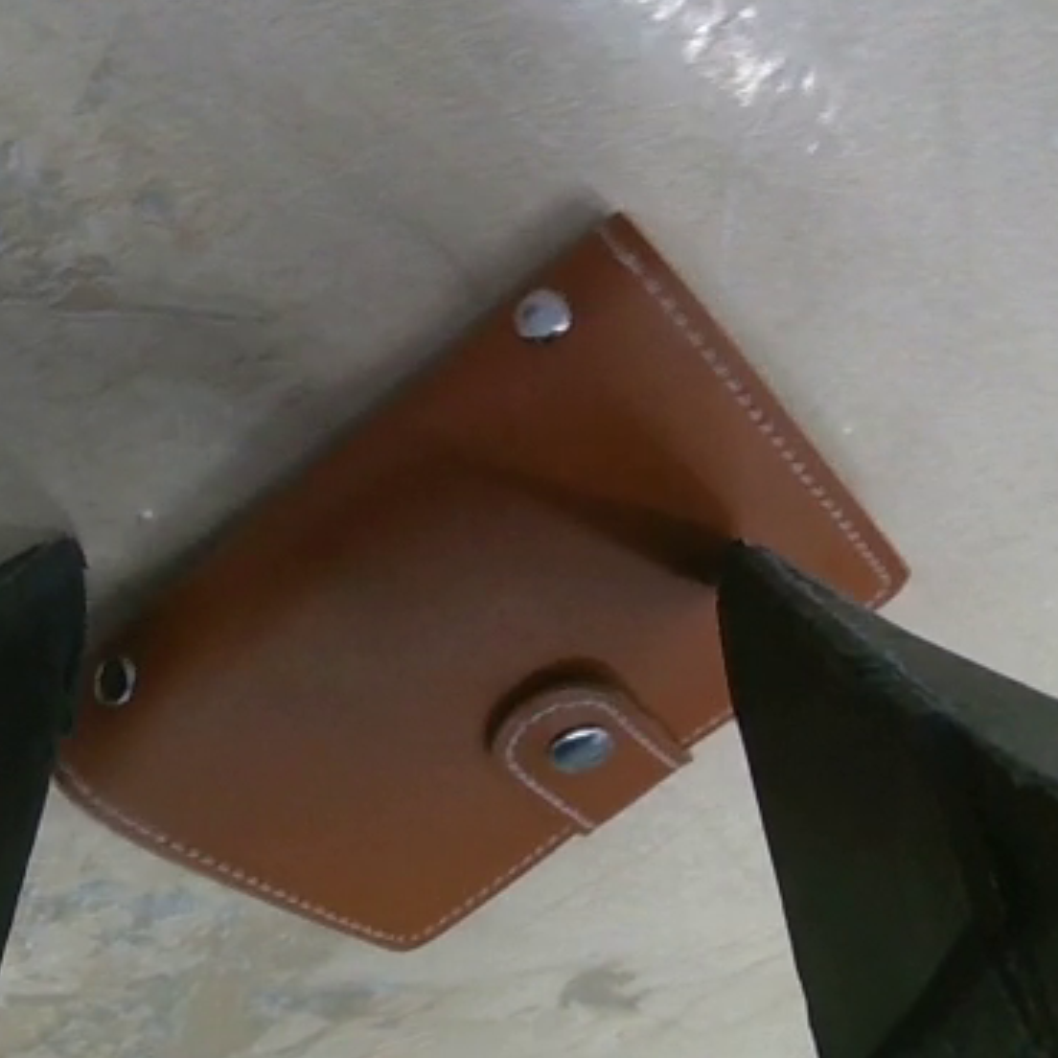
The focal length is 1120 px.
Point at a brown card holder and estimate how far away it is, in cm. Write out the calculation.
Pixel: (435, 659)
Opposite edges: (181, 864), (768, 391)
Apparent size = √((768 − 181)² + (864 − 391)²) = 754 px
True size ≈ 10.2 cm
Depth = focal length × true size ÷ apparent size = 1120 × 10.2 ÷ 754 = 15.2 cm
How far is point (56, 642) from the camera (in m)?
0.135
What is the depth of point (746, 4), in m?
0.133
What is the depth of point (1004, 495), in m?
0.185
